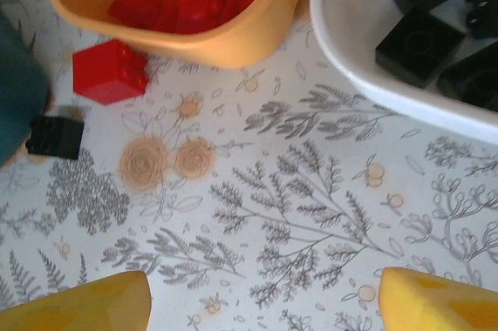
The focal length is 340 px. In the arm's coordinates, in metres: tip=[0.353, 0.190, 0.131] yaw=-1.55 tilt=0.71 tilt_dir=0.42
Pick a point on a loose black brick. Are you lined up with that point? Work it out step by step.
Loose black brick: pixel (56, 137)
Going straight down, the gripper lands at: (325, 255)
Offset right in the picture ≈ -0.193 m
Offset up in the picture ≈ 0.086 m
Picture right, in the arm's axes = (cos(yaw), sin(yaw)) = (cos(-1.55), sin(-1.55)) = (0.021, -1.000)
Picture up, in the arm's axes = (-sin(yaw), cos(yaw)) = (1.000, 0.021)
Move = offset right · picture right + offset up · picture up = -0.193 · (0.021, -1.000) + 0.086 · (1.000, 0.021) = (0.082, 0.195) m
Target = tip + move = (0.353, 0.190) + (0.082, 0.195) = (0.435, 0.385) m
Distance to move = √(0.082² + 0.195²) = 0.212 m
Lined up (within 0.02 m)? 0.212 ≥ 0.02, so no
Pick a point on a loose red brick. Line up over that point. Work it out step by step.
Loose red brick: pixel (110, 70)
Going straight down, the gripper lands at: (325, 255)
Offset right in the picture ≈ -0.134 m
Offset up in the picture ≈ 0.123 m
Picture right, in the arm's axes = (cos(yaw), sin(yaw)) = (cos(-1.55), sin(-1.55)) = (0.021, -1.000)
Picture up, in the arm's axes = (-sin(yaw), cos(yaw)) = (1.000, 0.021)
Move = offset right · picture right + offset up · picture up = -0.134 · (0.021, -1.000) + 0.123 · (1.000, 0.021) = (0.120, 0.137) m
Target = tip + move = (0.353, 0.190) + (0.120, 0.137) = (0.473, 0.327) m
Distance to move = √(0.120² + 0.137²) = 0.182 m
Lined up before moving (within 0.02 m)? 0.182 ≥ 0.02, so no
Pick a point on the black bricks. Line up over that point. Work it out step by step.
Black bricks: pixel (419, 40)
Going straight down, the gripper lands at: (325, 255)
Offset right in the picture ≈ 0.060 m
Offset up in the picture ≈ 0.112 m
Picture right, in the arm's axes = (cos(yaw), sin(yaw)) = (cos(-1.55), sin(-1.55)) = (0.021, -1.000)
Picture up, in the arm's axes = (-sin(yaw), cos(yaw)) = (1.000, 0.021)
Move = offset right · picture right + offset up · picture up = 0.060 · (0.021, -1.000) + 0.112 · (1.000, 0.021) = (0.113, -0.058) m
Target = tip + move = (0.353, 0.190) + (0.113, -0.058) = (0.466, 0.132) m
Distance to move = √(0.113² + (-0.058)²) = 0.127 m
Lined up before moving (within 0.02 m)? 0.127 ≥ 0.02, so no
